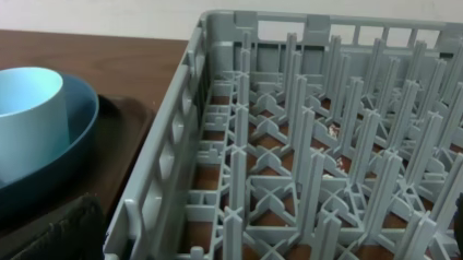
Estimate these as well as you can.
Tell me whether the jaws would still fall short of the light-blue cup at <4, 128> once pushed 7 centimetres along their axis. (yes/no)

yes

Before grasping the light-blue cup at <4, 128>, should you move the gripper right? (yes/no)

no

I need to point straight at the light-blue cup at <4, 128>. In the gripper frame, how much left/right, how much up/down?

19.9 centimetres to the left and 6.0 centimetres down

